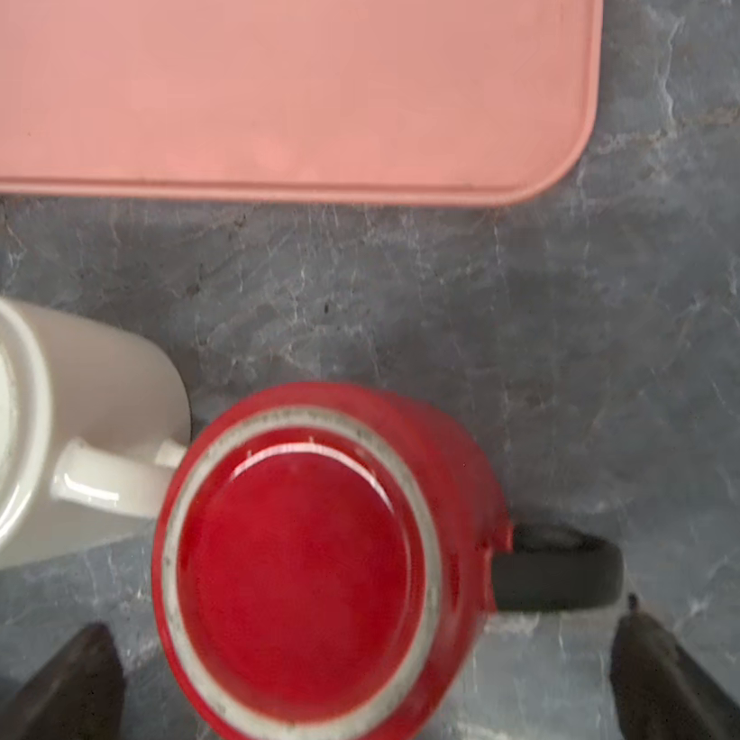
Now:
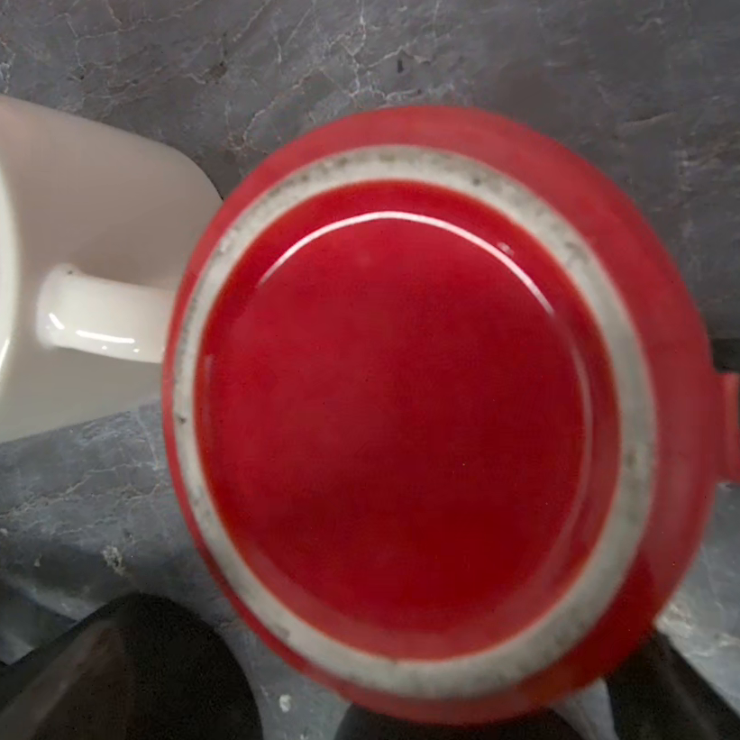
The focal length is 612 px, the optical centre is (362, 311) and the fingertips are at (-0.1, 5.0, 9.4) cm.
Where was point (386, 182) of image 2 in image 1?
[310, 427]
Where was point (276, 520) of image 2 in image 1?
[223, 631]
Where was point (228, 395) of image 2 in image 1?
[199, 548]
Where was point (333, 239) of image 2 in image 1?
[276, 458]
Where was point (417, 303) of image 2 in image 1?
[323, 497]
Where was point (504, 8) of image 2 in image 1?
[398, 283]
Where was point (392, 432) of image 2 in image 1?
[299, 577]
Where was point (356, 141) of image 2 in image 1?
[296, 400]
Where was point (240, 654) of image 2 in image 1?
out of view
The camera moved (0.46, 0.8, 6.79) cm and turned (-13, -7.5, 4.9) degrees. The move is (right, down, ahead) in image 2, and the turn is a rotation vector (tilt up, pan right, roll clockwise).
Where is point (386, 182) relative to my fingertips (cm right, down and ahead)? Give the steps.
In image 1: (310, 427)
Lens distortion: small, but non-square pixels can throw off triangulation
Estimated depth ≈ 7.8 cm
Right of the camera ≈ 0.3 cm
Down from the camera ≈ -1.5 cm
Offset = (right, down, depth) − fingertips = (0.3, -1.5, 7.8) − (-0.1, 5.0, 9.4) = (0.4, -6.5, -1.6) cm
Would the fingertips close on that exact spot? no
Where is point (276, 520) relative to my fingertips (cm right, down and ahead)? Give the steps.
In image 1: (223, 631)
Lens distortion: small
Corrected for the turn = (223, 631) rotated by (13, 7.5, -4.9) degrees = (333, 473)
Parallax in x = 333 − 276 = 57 px
Pixels from centre = 333 − 362 = -29 px
Depth = (focal length × move right − pixels from centre × move ahead) / parallax = (612 × 0.46 − (-29) × 6.79) / 57 = (281.52 − (-196.91)) / 57 = 478.43 / 57 = 8.4 cm
Right of the camera ≈ -1.2 cm
Down from the camera ≈ 2.7 cm
Offset = (right, down, depth) − fingertips = (-1.2, 2.7, 8.4) − (-0.1, 5.0, 9.4) = (-1.1, -2.3, -1.0) cm
Would the fingertips close on that exact spot? no
